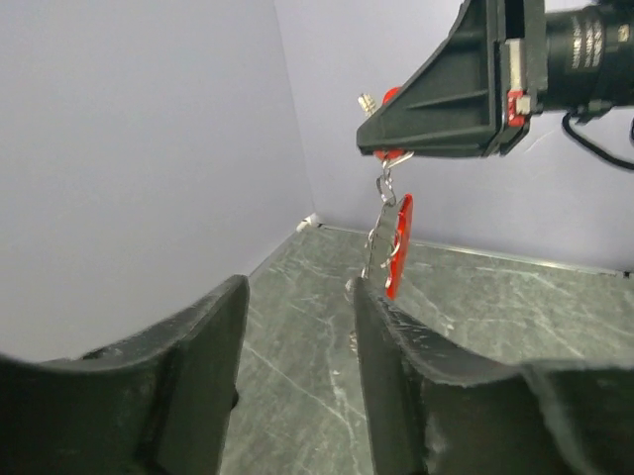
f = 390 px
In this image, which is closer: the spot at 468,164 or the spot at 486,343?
The spot at 486,343, by the look of it.

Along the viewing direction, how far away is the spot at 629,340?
Looks like 53.7cm.

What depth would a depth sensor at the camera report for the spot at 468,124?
Somewhere near 22.8cm.

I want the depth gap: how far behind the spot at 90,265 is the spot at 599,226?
By about 13.7cm.

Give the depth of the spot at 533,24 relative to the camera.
It's roughly 20.5cm from the lens.

